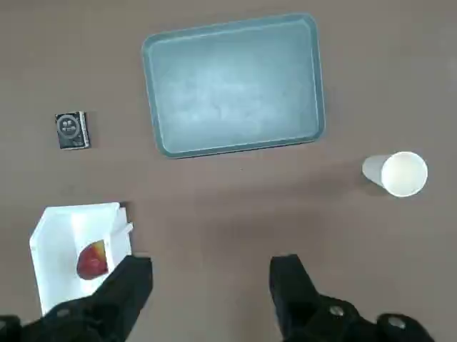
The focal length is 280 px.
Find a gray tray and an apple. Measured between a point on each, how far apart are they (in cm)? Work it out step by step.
Gray tray: at (232, 87), depth ≈ 56.5 cm
Apple: at (93, 266), depth ≈ 55.4 cm
Offset across the image ≈ 46.2 cm
Depth offset = 56.5 - 55.4 = 1.1 cm
Straight-line distance = sqrt(offset across the image^2 + depth offset^2) = sqrt(46.2^2 + 1.1^2) = 46.2 cm
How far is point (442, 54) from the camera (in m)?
0.542
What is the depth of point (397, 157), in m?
0.471
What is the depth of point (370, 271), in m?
0.605
